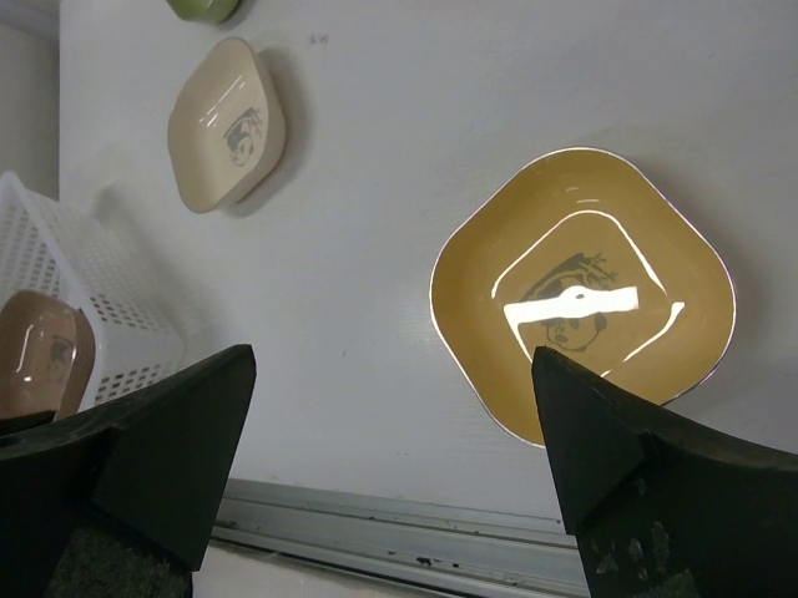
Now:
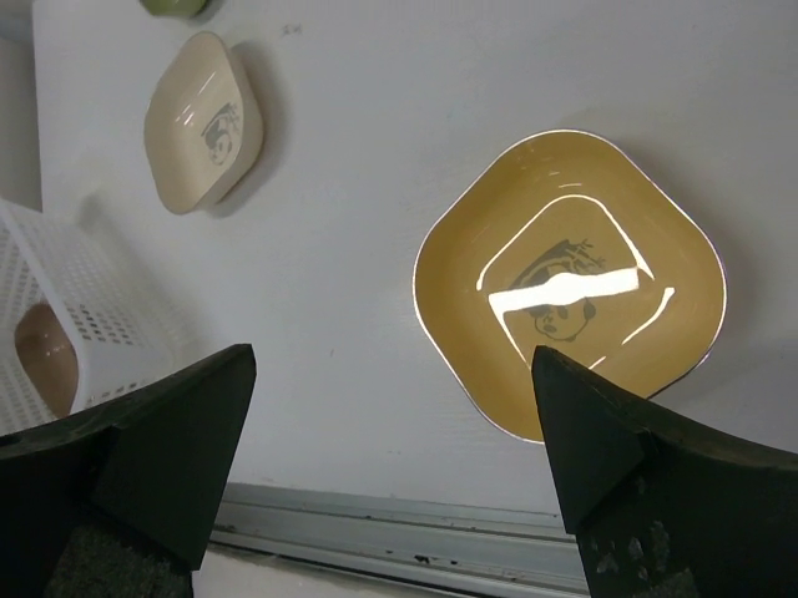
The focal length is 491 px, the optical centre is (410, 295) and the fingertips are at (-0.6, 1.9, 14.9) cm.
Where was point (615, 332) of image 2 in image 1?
[625, 344]
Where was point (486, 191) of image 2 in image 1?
[505, 203]
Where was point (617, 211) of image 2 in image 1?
[632, 227]
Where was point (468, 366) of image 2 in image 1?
[480, 373]
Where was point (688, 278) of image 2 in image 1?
[699, 294]
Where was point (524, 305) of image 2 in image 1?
[538, 318]
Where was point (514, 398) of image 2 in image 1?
[524, 404]
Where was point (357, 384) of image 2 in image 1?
[368, 385]
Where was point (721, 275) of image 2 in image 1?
[731, 292]
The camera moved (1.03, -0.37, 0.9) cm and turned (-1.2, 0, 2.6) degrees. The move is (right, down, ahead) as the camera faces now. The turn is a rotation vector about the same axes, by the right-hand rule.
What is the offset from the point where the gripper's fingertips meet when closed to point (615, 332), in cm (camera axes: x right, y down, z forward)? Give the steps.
Match in image 1: (625, 344)
Lens distortion: small, but the parallax is too slight for a reliable depth
Depth ≈ 26.2 cm
Right of the camera = (x - centre x) · depth / focal length = (615 - 410) · 26.2 / 491 = 10.9 cm
Down from the camera = (y - centre y) · depth / focal length = (332 - 295) · 26.2 / 491 = 2.0 cm
From the fingertips = (right, down, depth) - fingertips = (10.9, 2.0, 26.2) - (-0.6, 1.9, 14.9) = (11.5, 0.1, 11.3) cm
Between the fingers? no
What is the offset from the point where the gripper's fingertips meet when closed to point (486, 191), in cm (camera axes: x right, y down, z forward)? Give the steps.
Match in image 1: (505, 203)
Lens distortion: small
With the camera's turn undone = (505, 203) rotated by (1.2, 0, -2.6) degrees = (501, 188)
Shift in x = 501 - 486 = 15 px
Pixels from centre = 501 - 410 = 91 px
Depth = (focal length · move right - pixels from centre · move ahead) / shift = (491 · 1.03 - 91 · 0.9) / 15 = (505.73 - 81.9) / 15 = 423.83 / 15 = 28.3 cm
Right of the camera = (x - centre x) · depth / focal length = (486 - 410) · 28.3 / 491 = 4.4 cm
Down from the camera = (y - centre y) · depth / focal length = (191 - 295) · 28.3 / 491 = -6.0 cm
From the fingertips = (right, down, depth) - fingertips = (4.4, -6.0, 28.3) - (-0.6, 1.9, 14.9) = (5.0, -7.9, 13.4) cm
Between the fingers? no
